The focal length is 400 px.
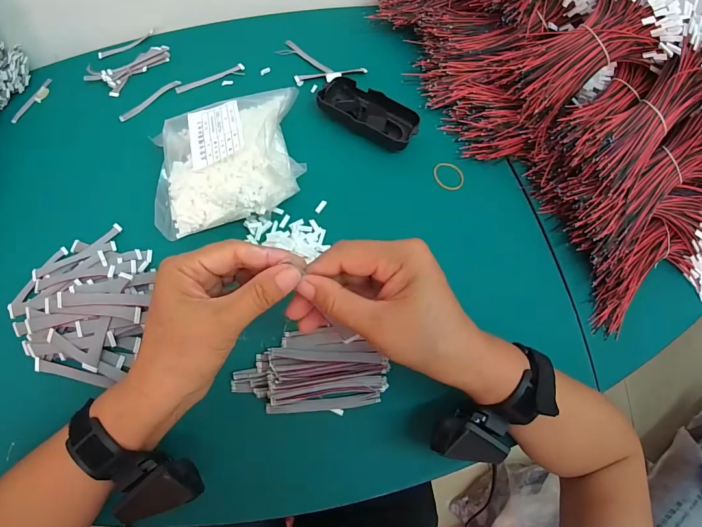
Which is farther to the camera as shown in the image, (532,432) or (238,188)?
(238,188)

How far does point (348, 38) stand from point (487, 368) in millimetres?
441

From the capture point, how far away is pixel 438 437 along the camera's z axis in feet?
0.84

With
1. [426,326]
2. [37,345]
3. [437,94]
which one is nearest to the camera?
[426,326]

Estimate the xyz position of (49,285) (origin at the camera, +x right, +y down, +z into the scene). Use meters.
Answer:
(-0.261, 0.028, 0.278)

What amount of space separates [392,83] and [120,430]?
1.444 ft

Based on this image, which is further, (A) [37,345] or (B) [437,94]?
(B) [437,94]

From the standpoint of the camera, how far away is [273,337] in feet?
1.04

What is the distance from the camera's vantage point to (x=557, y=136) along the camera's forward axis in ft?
1.23

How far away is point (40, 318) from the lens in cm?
26.0

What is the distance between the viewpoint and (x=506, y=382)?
0.790 feet

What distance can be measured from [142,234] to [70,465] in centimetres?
22.0

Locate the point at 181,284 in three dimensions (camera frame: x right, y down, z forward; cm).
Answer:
(-9.7, 1.4, 21.7)

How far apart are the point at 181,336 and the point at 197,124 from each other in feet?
0.70

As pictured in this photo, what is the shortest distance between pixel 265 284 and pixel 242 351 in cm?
10.5

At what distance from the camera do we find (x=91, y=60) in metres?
0.41

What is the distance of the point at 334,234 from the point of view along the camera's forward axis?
14.14 inches

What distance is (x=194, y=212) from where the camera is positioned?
12.71 inches

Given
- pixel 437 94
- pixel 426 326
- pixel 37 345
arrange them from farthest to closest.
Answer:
pixel 437 94 → pixel 37 345 → pixel 426 326

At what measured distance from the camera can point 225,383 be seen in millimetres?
294

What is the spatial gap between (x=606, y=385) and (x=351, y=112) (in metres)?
0.40

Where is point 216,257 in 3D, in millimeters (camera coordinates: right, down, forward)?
(-80, -3, 230)

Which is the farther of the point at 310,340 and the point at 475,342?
the point at 310,340
